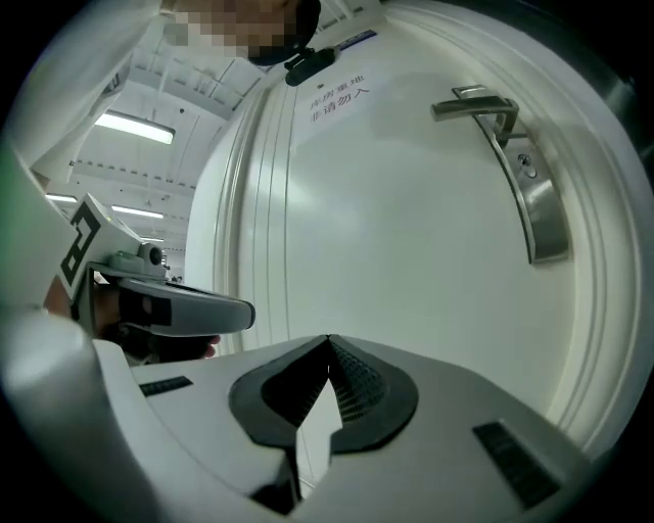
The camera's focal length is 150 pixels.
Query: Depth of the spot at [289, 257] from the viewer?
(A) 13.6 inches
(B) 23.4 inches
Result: A
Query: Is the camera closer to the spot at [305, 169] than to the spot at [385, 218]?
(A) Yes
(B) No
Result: B
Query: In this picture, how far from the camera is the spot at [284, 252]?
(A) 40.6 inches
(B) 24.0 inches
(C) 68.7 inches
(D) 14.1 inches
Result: D
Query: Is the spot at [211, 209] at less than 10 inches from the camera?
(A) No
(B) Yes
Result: A
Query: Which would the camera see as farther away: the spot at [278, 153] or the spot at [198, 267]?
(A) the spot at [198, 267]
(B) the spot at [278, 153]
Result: A
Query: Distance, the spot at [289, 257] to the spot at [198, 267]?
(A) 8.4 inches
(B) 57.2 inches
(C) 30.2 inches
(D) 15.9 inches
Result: C
